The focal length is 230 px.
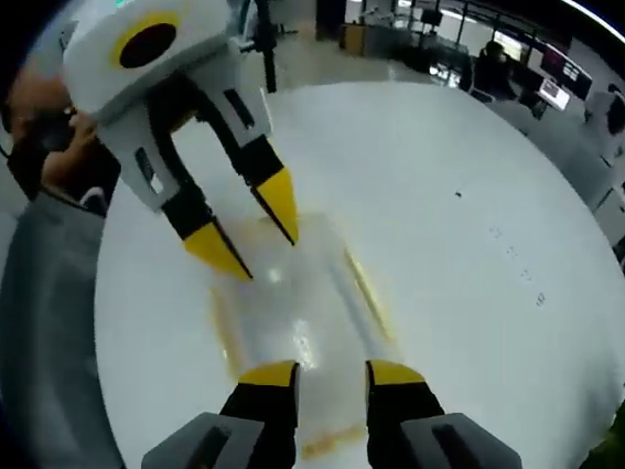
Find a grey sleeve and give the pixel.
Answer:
(40, 300)

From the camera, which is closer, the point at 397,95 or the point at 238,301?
the point at 238,301

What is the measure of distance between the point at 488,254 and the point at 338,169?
0.255 m

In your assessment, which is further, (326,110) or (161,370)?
(326,110)

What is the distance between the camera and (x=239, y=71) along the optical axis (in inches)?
3.83

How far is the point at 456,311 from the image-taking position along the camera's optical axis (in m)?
0.213

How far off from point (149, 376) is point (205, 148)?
1.300 ft

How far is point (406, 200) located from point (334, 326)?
201mm

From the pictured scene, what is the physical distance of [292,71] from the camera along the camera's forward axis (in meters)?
2.820

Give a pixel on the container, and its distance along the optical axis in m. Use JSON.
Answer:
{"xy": [293, 310], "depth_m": 0.225}

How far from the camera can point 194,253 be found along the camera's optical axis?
12.4cm

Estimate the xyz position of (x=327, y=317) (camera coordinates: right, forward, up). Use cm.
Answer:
(1.5, 22.0, -8.1)

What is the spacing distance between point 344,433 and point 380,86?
805mm

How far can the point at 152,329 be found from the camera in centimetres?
20.9

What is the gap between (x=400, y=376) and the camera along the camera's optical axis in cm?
8.2

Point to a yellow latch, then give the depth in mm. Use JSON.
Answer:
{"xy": [368, 300], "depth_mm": 228}

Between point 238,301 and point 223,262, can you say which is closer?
point 223,262

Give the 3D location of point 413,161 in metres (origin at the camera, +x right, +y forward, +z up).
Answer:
(0.172, 0.362, 0.129)

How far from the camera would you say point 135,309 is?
22.1 cm

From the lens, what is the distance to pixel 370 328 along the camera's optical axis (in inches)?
8.30
